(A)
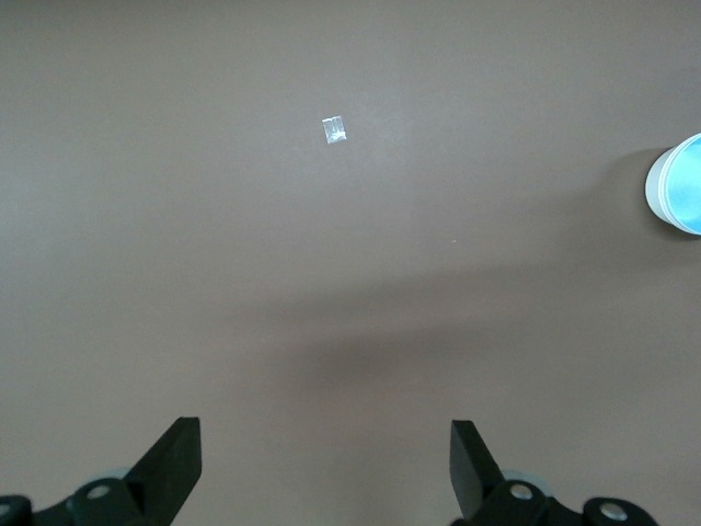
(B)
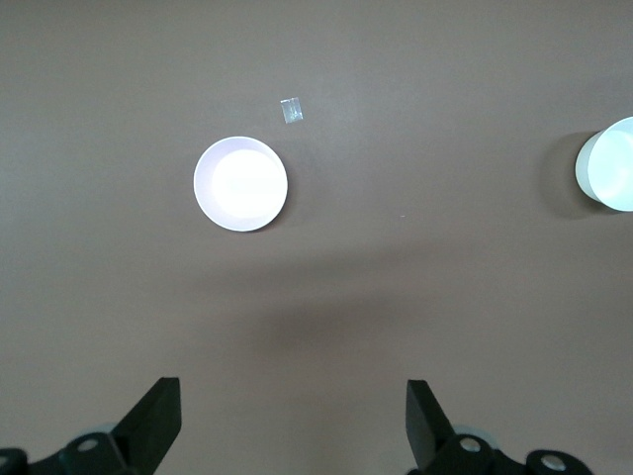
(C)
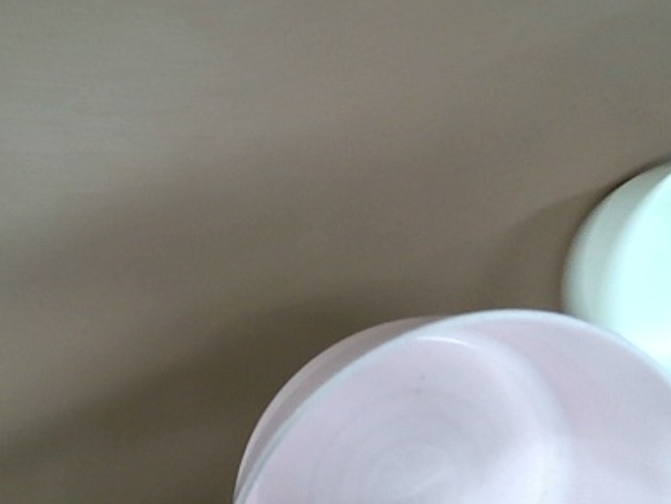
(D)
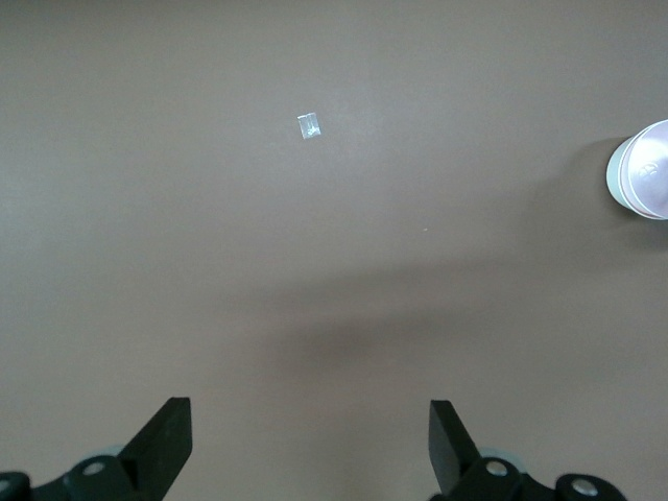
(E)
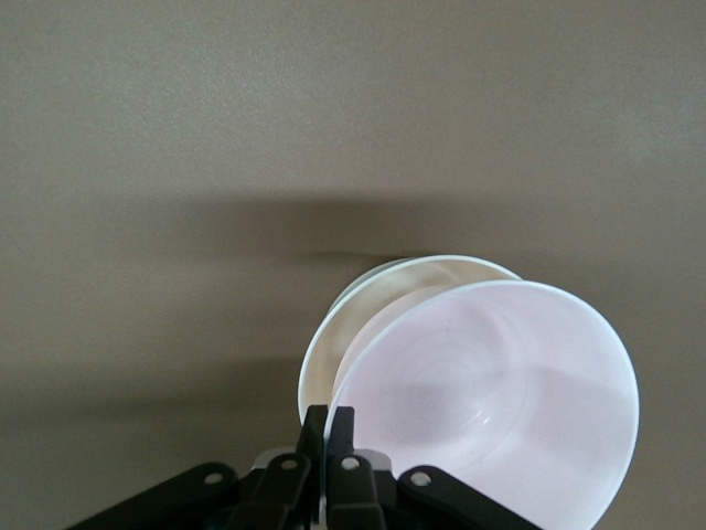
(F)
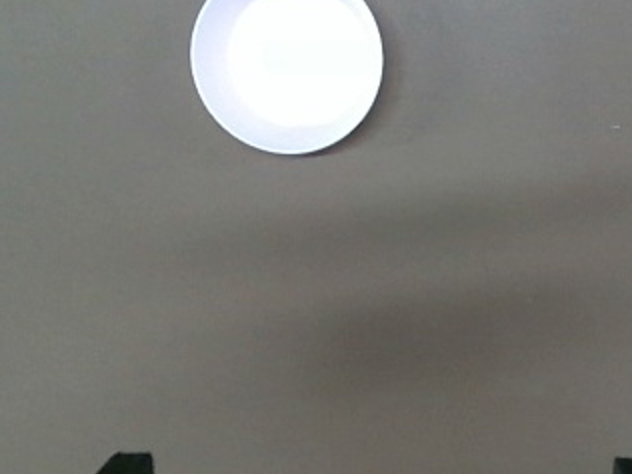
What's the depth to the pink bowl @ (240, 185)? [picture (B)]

52.5 centimeters.

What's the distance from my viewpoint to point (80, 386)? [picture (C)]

27.6 centimeters.

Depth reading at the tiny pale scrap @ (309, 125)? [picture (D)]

53.2 centimeters.

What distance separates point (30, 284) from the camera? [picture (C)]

26.5 centimeters.

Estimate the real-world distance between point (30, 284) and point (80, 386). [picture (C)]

4.8 centimeters.

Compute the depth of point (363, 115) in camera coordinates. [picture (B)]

51.0 centimeters.

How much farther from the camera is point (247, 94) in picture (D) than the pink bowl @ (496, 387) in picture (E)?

32.7 centimeters.

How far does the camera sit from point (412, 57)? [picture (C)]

29.8 centimeters.

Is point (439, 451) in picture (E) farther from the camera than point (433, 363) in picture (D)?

No.

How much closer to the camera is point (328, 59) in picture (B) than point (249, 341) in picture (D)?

9.3 centimeters.

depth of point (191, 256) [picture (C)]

28.2 centimeters.

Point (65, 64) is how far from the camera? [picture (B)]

49.8 centimeters.

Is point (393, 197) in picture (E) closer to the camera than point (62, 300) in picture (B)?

Yes.

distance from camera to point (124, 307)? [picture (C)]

27.7 centimeters.

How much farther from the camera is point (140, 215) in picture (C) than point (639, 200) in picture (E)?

4.1 centimeters.

